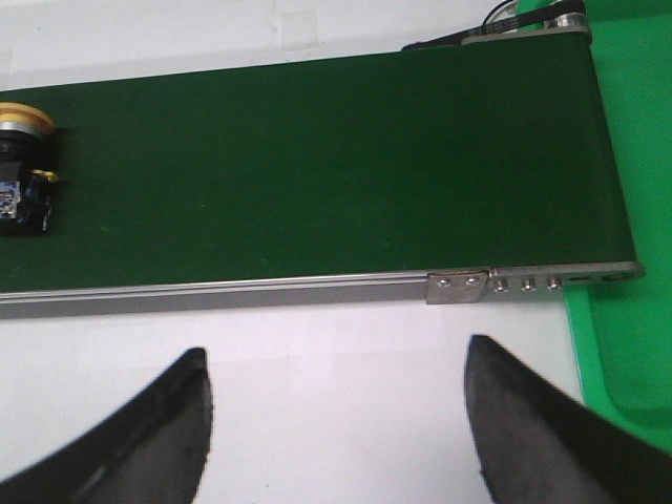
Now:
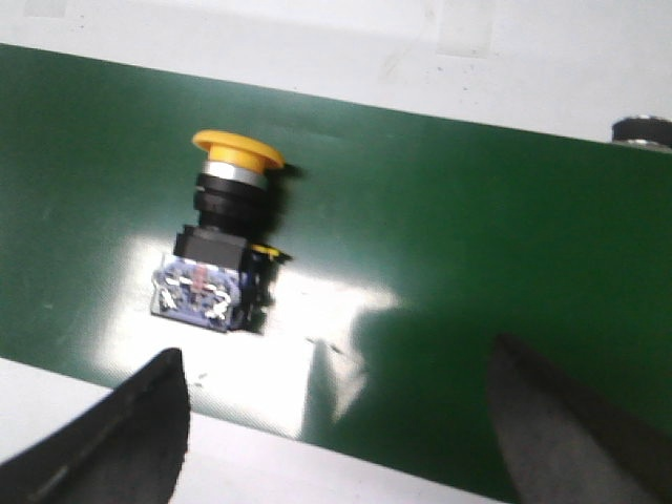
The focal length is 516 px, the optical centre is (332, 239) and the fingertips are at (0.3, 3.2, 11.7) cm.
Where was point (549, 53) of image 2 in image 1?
[359, 33]
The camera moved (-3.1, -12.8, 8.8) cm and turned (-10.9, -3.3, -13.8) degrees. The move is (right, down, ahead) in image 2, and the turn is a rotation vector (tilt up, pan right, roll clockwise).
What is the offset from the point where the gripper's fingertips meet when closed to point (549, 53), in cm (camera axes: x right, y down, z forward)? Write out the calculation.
Same point in image 1: (359, 33)
Lens distortion: small
With the camera's turn undone = (359, 33) rotated by (10.9, 3.3, 13.8) degrees = (459, -75)
Disparity in y = -75 − 53 = -128 px
Pixels from centre = -75 − 239 = -314 px
Depth = (focal length × move down − pixels from centre × move ahead) ÷ disparity = (516 × (-12.8) − (-314) × 8.8) ÷ (-128) = (-6604.8 − (-2763.2)) ÷ (-128) = -3841.6 ÷ (-128) = 30.0 cm
Right of the camera ≈ 12.5 cm
Down from the camera ≈ -10.7 cm
From the fingertips = (right, down, depth) − fingertips = (12.5, -10.7, 30.0) − (0.3, 3.2, 11.7) = (12.2, -13.9, 18.3) cm
If I closed now, would that point be between the fingertips? no
